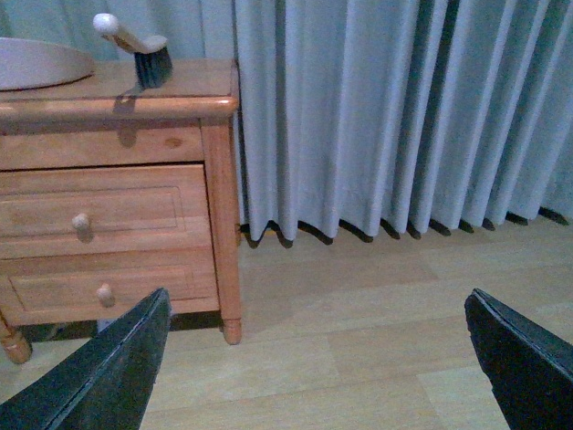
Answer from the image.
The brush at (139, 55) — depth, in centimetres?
55.8 centimetres
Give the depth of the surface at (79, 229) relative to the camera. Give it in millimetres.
552 millimetres
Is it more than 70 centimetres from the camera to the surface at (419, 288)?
Yes
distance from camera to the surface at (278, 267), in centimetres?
101.2 centimetres
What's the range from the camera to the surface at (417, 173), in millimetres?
987 millimetres
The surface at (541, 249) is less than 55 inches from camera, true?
Yes
